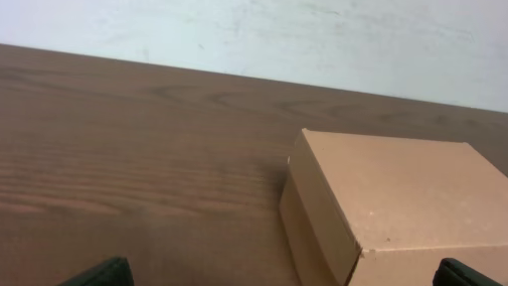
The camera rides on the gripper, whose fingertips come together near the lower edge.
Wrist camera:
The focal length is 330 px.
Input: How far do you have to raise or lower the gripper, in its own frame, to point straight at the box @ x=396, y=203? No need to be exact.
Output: Down 57 mm
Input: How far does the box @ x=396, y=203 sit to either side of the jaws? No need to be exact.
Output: Right 83 mm
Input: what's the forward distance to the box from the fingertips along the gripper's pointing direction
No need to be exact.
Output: 123 mm
